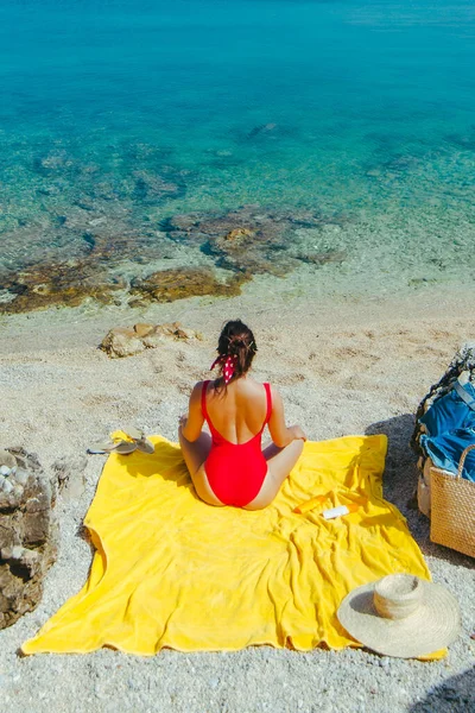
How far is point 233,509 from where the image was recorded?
5.88 metres

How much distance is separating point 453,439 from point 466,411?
15.8 inches

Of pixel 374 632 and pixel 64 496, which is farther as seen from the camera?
pixel 64 496

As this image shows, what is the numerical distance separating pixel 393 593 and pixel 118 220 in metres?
13.3

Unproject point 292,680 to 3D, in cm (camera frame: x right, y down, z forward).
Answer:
(34, 202, 431)

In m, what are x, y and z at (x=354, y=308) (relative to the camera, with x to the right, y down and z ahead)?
(2.01, -0.83, 11.86)

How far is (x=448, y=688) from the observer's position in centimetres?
418

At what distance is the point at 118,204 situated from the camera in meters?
17.3

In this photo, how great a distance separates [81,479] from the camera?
6.34m

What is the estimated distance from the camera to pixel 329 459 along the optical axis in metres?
6.56

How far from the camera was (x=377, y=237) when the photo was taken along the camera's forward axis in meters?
14.8

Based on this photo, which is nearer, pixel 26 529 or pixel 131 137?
pixel 26 529

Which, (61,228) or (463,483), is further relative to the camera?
(61,228)

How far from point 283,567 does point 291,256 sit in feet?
30.8

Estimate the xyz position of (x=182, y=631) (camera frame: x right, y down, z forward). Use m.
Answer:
(-0.37, 1.86, 4.66)

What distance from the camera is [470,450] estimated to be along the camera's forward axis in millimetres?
5500

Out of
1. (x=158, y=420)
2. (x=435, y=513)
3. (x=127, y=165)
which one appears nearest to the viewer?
(x=435, y=513)

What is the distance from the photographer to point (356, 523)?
563 cm

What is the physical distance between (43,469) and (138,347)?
13.5 ft

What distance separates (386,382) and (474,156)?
557 inches

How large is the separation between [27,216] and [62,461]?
1160 cm

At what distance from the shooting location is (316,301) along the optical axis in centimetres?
1220

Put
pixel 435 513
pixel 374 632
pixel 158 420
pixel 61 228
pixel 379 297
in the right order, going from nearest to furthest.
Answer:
pixel 374 632, pixel 435 513, pixel 158 420, pixel 379 297, pixel 61 228
